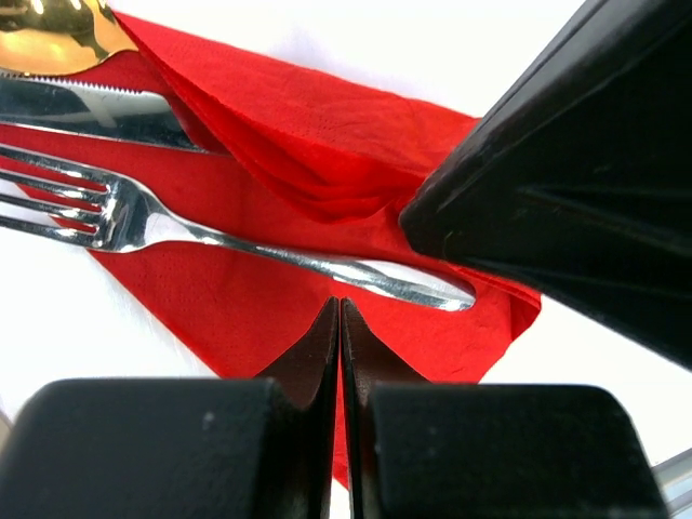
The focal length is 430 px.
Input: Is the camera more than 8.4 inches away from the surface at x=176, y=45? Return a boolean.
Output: False
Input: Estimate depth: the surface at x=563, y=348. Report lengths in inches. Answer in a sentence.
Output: From where the picture was taken, the surface at x=563, y=348 is about 8.3 inches away.
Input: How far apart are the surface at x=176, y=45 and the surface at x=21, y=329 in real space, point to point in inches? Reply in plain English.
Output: Straight-line distance, the surface at x=176, y=45 to the surface at x=21, y=329: 4.2 inches.
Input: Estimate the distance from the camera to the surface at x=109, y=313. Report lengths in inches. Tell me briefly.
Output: The depth of the surface at x=109, y=313 is 5.7 inches.
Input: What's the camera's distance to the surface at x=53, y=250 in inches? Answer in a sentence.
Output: The surface at x=53, y=250 has a depth from the camera of 5.4 inches.
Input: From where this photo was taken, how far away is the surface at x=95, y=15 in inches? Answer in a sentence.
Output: Along the camera's viewing axis, the surface at x=95, y=15 is 5.2 inches out.
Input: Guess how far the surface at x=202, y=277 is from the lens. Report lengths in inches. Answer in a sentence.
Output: The range from the camera to the surface at x=202, y=277 is 6.0 inches.
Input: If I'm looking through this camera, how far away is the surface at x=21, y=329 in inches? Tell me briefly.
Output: The scene depth at the surface at x=21, y=329 is 5.3 inches.
